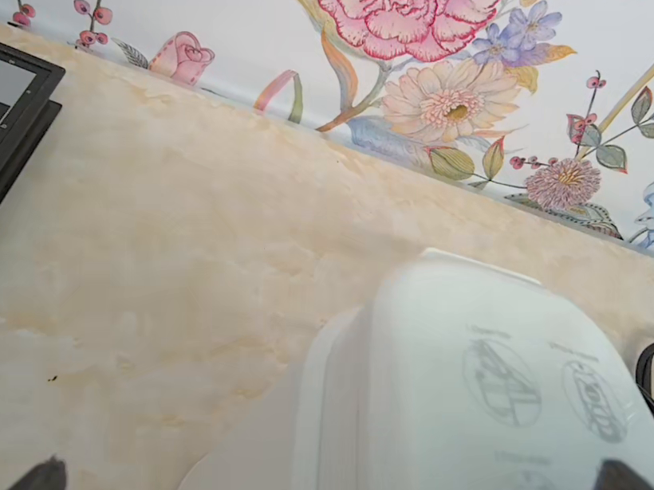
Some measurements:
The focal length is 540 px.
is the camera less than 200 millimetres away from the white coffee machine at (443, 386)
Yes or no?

yes

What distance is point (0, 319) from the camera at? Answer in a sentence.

It's 325 millimetres away.

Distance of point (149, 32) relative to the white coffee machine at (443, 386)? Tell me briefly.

447 millimetres

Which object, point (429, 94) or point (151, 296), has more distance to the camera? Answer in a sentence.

Point (429, 94), it's more distant.

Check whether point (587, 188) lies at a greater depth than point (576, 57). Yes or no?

yes

